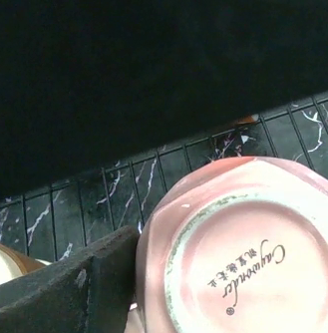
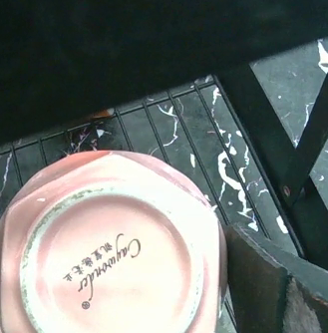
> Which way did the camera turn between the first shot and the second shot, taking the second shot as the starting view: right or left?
left
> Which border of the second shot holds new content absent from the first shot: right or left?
right
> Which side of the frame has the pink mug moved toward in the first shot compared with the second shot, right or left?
right
